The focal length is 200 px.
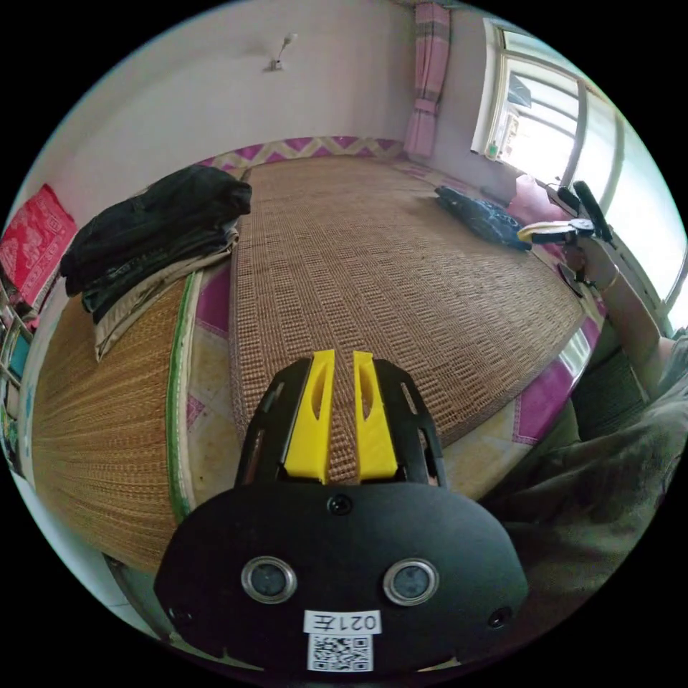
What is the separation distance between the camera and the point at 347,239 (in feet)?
1.466

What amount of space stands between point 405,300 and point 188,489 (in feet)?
1.450

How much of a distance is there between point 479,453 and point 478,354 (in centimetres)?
15.6

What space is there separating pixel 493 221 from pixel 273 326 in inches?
31.39

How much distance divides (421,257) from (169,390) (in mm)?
551

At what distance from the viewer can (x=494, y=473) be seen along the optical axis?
8.39 inches

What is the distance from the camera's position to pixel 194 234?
31.3 cm

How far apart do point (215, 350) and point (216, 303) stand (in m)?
0.114

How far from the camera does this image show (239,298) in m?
0.336

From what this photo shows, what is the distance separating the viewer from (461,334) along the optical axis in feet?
1.030

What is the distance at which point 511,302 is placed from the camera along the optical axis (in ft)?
1.208

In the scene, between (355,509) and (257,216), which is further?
(257,216)

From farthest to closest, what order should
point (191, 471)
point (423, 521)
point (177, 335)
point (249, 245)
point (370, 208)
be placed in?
point (370, 208) → point (249, 245) → point (177, 335) → point (191, 471) → point (423, 521)

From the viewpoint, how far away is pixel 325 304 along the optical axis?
33.4cm

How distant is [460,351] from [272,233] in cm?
51.3

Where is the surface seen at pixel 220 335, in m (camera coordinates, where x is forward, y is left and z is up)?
(0.314, 0.224, 0.027)

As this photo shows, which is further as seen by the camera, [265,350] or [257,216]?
[257,216]

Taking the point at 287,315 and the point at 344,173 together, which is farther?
the point at 344,173

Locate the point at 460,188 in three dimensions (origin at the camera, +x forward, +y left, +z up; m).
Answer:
(0.985, -0.760, 1.100)

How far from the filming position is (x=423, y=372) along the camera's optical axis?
27.7cm

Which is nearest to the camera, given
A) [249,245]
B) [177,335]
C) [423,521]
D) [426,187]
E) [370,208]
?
[423,521]

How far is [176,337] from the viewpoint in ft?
0.904

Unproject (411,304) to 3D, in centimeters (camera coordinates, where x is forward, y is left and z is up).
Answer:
(34.2, -11.0, 8.3)
